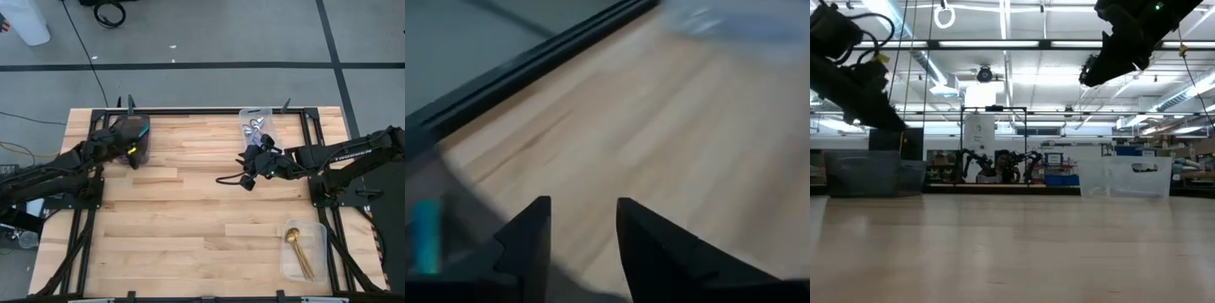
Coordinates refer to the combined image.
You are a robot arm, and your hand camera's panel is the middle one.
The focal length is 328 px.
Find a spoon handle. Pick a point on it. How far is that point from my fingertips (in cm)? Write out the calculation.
Where the fingertips would meet: pixel (590, 215), depth ≈ 11.0 cm
Spoon handle: pixel (426, 234), depth ≈ 24.0 cm
Forward = object depth − fingertip depth = 24.0 − 11.0 = 13.0 cm
Right of the fingertips ≈ -10.8 cm
Down from the fingertips ≈ 3.7 cm
Total distance = √(forward² + right² + down²) = √(13.0² + (-10.8)² + 3.7²) = 17.3 cm
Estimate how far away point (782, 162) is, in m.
0.300
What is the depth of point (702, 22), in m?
0.424
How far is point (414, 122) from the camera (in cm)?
30.1
